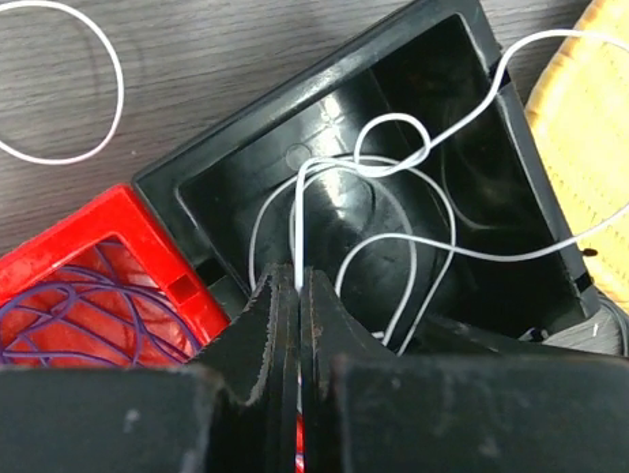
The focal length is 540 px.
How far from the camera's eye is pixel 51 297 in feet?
0.701

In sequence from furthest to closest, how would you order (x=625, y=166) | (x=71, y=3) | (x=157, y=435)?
(x=625, y=166)
(x=71, y=3)
(x=157, y=435)

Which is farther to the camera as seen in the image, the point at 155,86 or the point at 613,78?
the point at 613,78

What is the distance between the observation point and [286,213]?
23.8 cm

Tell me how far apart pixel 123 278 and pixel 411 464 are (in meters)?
0.207

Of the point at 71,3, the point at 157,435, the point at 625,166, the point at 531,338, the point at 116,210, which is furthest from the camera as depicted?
the point at 625,166

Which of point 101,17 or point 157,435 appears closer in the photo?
point 157,435

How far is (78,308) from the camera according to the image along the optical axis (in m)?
0.219

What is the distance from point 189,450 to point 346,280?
8.68 inches

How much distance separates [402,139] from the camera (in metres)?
0.246

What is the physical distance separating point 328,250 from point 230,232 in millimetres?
46

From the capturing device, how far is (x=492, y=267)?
9.69 inches

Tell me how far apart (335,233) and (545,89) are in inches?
4.61

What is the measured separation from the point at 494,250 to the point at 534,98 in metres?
0.074

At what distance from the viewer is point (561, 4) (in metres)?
0.263

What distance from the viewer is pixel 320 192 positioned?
23.8cm

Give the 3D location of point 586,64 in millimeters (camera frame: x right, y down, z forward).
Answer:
(130, -82, 252)

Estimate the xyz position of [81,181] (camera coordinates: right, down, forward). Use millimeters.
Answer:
(-94, -22, 212)

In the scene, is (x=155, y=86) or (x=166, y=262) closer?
(x=166, y=262)

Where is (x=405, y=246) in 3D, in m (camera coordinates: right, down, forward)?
(0.043, 0.004, 0.258)

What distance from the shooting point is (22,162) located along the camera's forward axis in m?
0.204

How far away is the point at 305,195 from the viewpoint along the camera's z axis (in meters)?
0.236
